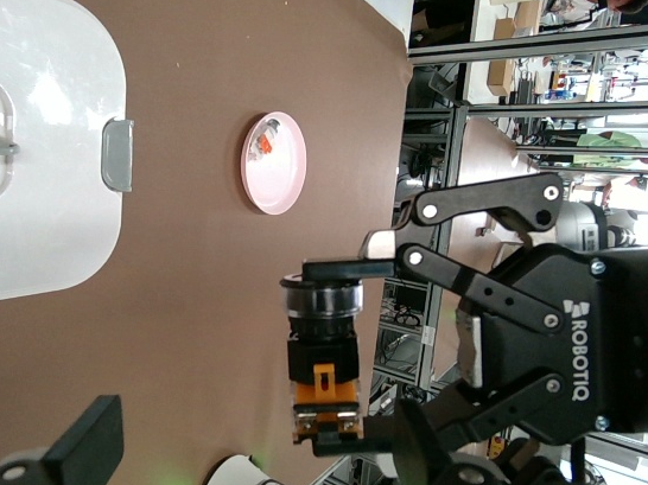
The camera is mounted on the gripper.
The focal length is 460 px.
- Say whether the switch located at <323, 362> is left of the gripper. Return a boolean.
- false
